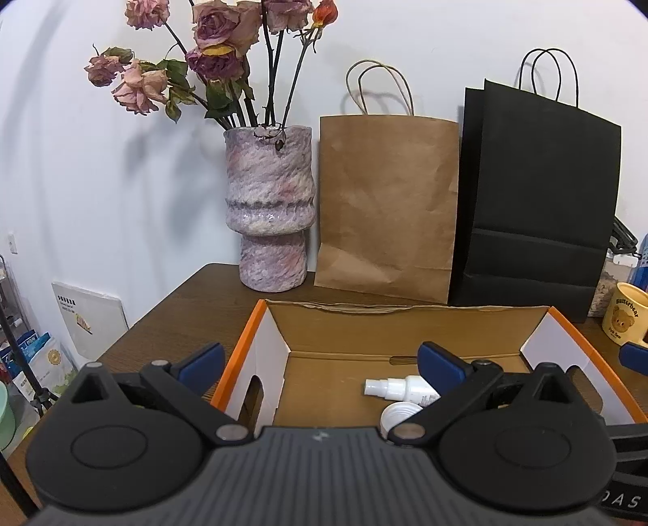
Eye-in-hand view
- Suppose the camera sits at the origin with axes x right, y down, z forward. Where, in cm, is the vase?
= (-6.6, -10.9, 37.7)
